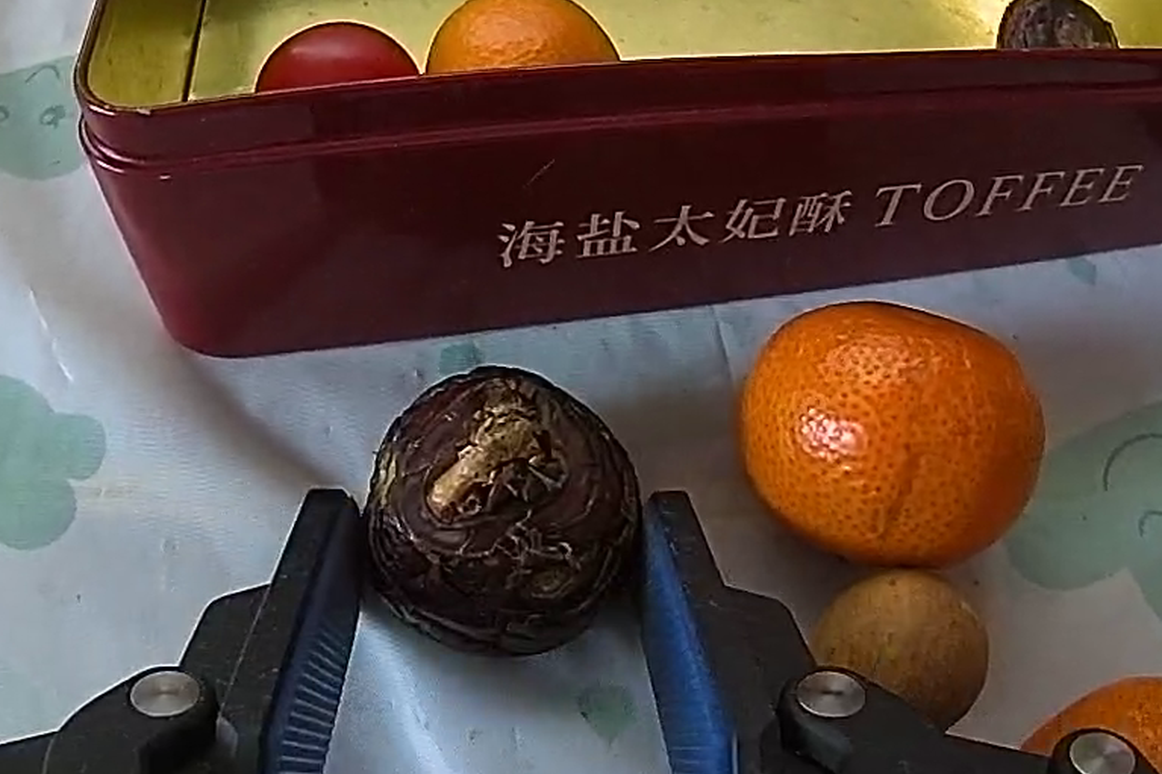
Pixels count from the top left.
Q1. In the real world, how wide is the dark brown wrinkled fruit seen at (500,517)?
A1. 3.5 cm.

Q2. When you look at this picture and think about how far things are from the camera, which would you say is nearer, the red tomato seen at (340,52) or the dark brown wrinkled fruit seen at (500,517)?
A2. The dark brown wrinkled fruit.

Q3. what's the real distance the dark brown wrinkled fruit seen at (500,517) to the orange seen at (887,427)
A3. 4.8 cm.

